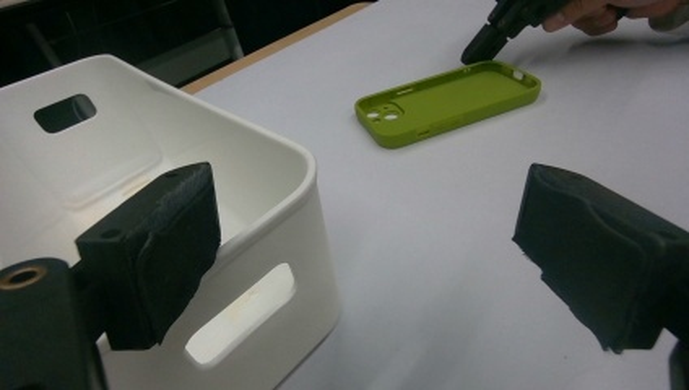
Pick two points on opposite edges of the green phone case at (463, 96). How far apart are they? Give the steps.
Actual size ≈ 16.0 cm
Opposite edges: (365, 127), (531, 76)
Size in the image = √((531 − 365)² + (127 − 76)²) = 174 px
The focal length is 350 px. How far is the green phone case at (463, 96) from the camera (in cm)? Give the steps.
Depth = focal length × actual size / size in the image = 350 × 16.0 / 174 = 32.2 cm
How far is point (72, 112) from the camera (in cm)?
151.7
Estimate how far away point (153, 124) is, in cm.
27.2
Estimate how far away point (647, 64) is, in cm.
32.6
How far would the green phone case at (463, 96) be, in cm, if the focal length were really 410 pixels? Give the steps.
Depth = focal length × actual size / size in the image = 410 × 16.0 / 174 = 37.7 cm
